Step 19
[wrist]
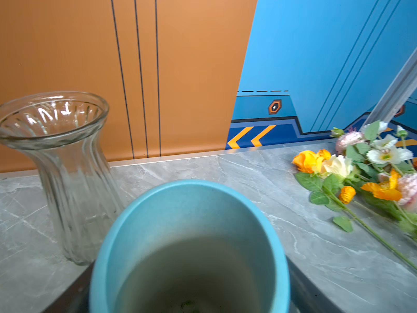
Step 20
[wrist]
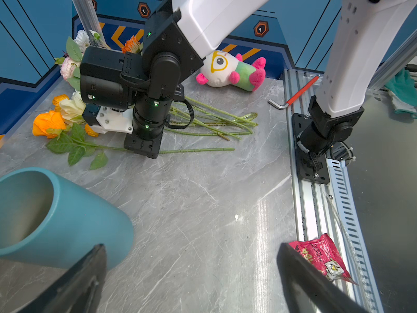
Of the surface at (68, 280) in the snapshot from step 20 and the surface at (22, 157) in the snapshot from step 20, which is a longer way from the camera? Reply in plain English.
From the camera's viewpoint, the farther of the surface at (68, 280) in the snapshot from step 20 and the surface at (22, 157) in the snapshot from step 20 is the surface at (22, 157) in the snapshot from step 20.

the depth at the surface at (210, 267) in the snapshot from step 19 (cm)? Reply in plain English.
The camera sees the surface at (210, 267) in the snapshot from step 19 at a depth of 10.9 centimeters.

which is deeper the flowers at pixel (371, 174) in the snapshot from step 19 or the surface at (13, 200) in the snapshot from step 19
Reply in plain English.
Between the flowers at pixel (371, 174) in the snapshot from step 19 and the surface at (13, 200) in the snapshot from step 19, the more distant from the lens is the flowers at pixel (371, 174) in the snapshot from step 19.

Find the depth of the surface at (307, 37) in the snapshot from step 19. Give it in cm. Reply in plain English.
The camera sees the surface at (307, 37) in the snapshot from step 19 at a depth of 44.3 centimeters.

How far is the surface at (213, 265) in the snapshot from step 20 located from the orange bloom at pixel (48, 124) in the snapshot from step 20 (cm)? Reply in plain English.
As the crow flies, the surface at (213, 265) in the snapshot from step 20 to the orange bloom at pixel (48, 124) in the snapshot from step 20 is 46.6 centimeters.

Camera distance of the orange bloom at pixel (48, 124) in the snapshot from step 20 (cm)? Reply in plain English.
The depth of the orange bloom at pixel (48, 124) in the snapshot from step 20 is 37.9 centimeters.

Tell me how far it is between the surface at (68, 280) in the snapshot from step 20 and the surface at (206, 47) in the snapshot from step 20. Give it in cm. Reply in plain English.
The distance from the surface at (68, 280) in the snapshot from step 20 to the surface at (206, 47) in the snapshot from step 20 is 21.4 centimeters.

